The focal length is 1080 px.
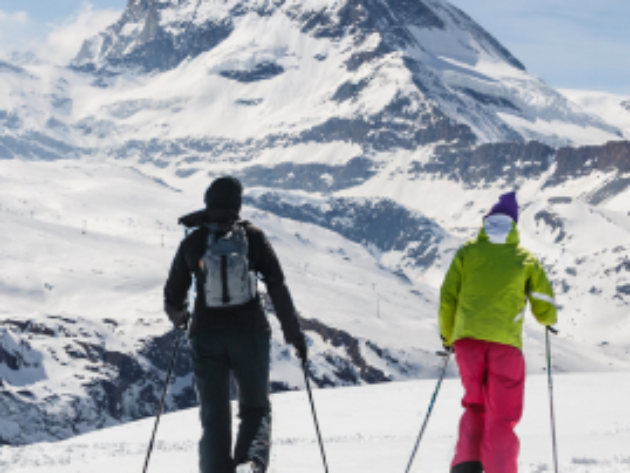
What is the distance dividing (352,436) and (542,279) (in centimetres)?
830

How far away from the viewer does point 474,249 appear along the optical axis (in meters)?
11.2

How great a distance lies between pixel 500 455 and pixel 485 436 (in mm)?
263

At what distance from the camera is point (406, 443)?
17.6m

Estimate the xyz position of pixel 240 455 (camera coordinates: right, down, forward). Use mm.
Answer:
(-662, 1924, 9571)

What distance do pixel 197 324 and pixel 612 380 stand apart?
20867 millimetres

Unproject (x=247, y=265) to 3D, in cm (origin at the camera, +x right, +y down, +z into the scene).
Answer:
(-59, 26, 935)

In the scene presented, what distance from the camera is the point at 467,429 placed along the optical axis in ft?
35.4

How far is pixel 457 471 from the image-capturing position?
10767mm

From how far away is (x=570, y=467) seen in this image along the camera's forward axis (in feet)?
45.4

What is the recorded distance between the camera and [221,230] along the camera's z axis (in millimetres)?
9522

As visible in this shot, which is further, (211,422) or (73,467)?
(73,467)

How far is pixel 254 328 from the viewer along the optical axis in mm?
9464

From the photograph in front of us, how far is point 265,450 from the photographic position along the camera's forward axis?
9.64 metres

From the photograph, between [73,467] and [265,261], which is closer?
[265,261]

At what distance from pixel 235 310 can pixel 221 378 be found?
63 cm

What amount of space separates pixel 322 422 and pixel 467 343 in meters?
10.5

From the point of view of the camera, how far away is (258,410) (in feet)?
31.7

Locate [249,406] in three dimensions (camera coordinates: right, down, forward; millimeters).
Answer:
(-587, 1514, 9675)

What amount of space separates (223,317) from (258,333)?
339 millimetres
